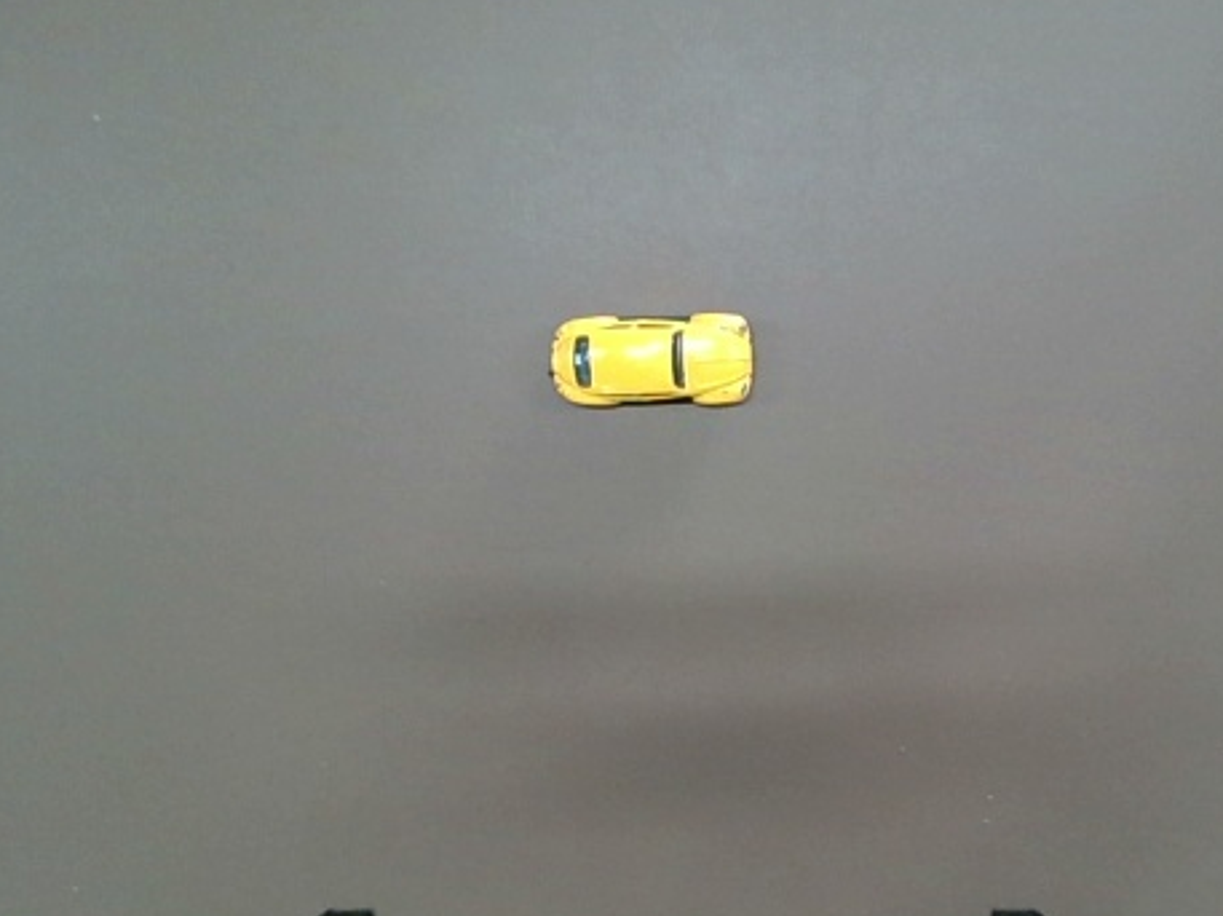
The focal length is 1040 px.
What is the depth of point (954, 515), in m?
0.58
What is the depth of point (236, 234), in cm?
55.1
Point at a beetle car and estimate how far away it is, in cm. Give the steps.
Pixel: (611, 360)
Edge pixels: (552, 358), (750, 358)
Size in pixels = 750 - 552 = 198 px
True size ≈ 10.4 cm
Distance = focal length × true size / size in pixels = 1040 × 10.4 / 198 = 54.6 cm
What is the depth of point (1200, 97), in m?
0.54
